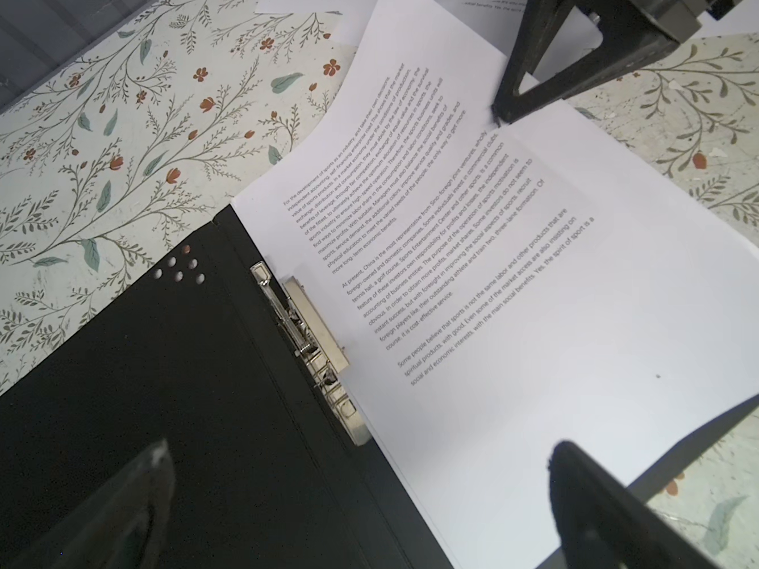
Query: To end up at the paper located at (538, 306), should the metal clip be nudged left or right?
Result: right
Query: Does a 100 mm forward stroke of the gripper leave the fingertips short of the metal clip? Yes or no?
Result: yes
